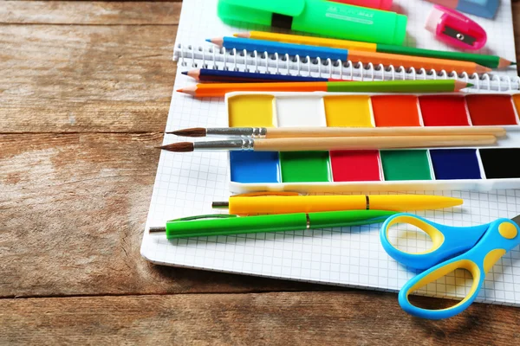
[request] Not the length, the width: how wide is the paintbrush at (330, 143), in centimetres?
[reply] 0.6 cm
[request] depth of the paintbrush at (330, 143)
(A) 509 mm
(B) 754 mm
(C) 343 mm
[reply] (A)
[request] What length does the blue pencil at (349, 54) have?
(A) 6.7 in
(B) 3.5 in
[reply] (A)
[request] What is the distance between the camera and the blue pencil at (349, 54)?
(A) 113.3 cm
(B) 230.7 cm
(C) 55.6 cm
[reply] (C)
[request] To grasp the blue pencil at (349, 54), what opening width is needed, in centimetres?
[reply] 0.7 cm
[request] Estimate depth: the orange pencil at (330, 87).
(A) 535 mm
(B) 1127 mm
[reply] (A)
